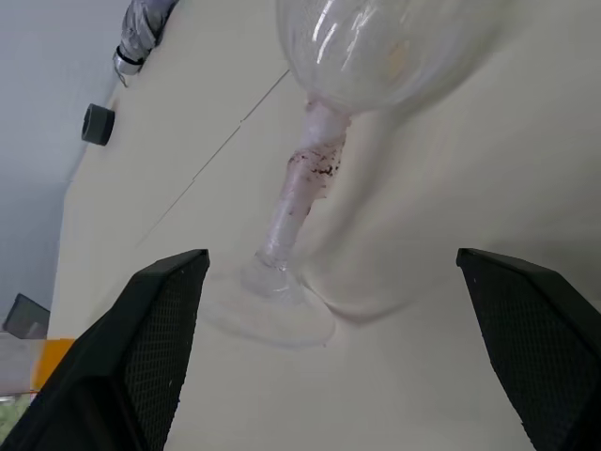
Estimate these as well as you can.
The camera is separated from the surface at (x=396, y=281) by 6 inches.
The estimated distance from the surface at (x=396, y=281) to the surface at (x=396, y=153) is 2 inches.
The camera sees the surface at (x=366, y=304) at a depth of 6 inches.
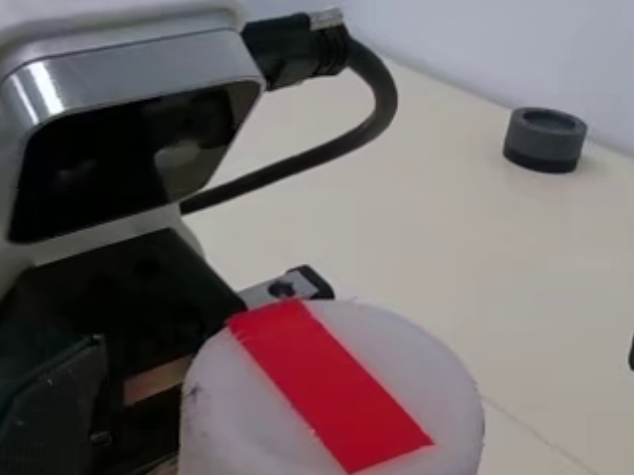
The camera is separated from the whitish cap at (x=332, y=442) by 4 inches.
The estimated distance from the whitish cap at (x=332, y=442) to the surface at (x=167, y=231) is 3 inches.
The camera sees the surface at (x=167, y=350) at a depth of 6 inches.
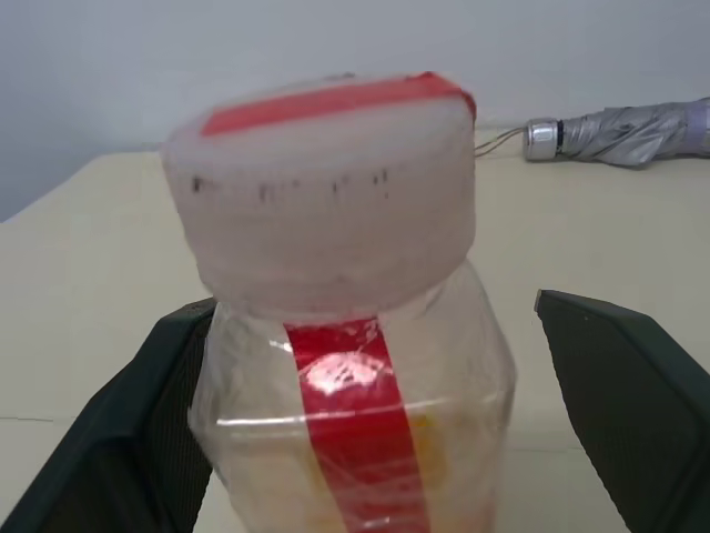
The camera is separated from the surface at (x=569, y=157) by 15 inches.
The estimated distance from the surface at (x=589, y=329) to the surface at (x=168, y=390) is 3 inches.
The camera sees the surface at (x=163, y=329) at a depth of 3 inches.
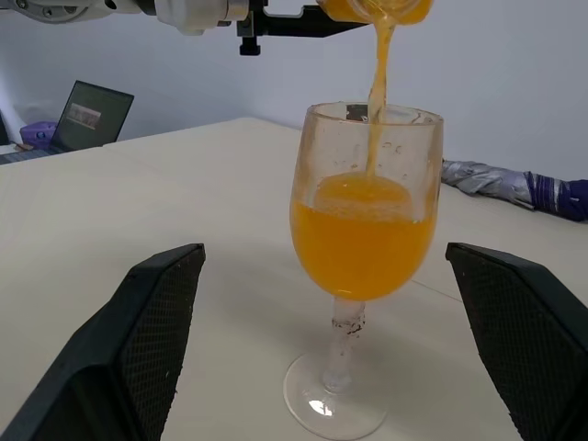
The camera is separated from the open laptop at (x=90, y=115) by 36 inches.
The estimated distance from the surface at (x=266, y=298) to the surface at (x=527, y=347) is 10 inches.
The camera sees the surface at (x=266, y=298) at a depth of 12 inches.
